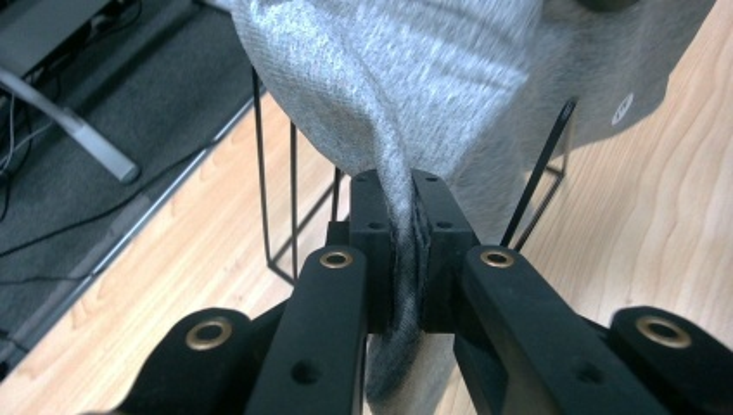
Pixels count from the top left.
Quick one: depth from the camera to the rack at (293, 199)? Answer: 0.328 m.
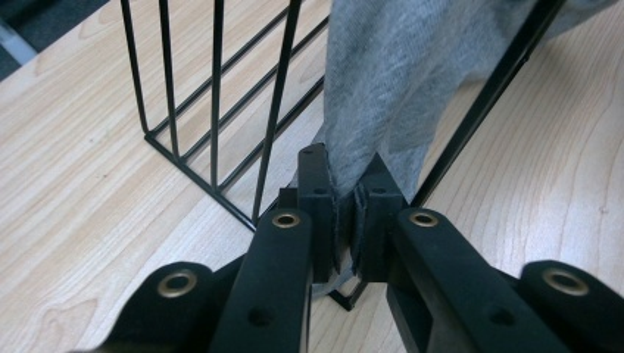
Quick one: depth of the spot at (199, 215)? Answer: 0.183 m.
